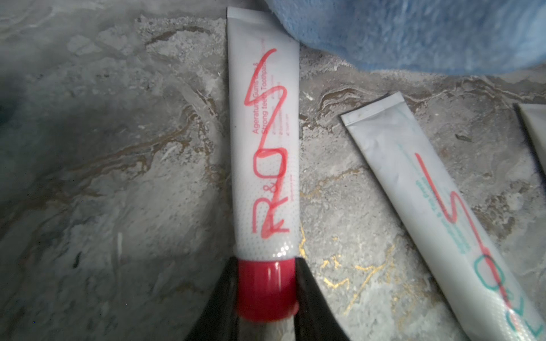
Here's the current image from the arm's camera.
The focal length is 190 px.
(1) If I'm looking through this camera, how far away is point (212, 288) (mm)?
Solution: 96 mm.
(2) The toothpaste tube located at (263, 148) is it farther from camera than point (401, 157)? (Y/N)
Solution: N.
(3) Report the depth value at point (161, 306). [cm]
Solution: 9.1 cm.
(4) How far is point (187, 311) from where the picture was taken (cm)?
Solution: 9.3 cm.
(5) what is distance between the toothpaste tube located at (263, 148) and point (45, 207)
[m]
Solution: 0.107 m.
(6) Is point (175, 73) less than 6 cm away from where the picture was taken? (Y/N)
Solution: N.
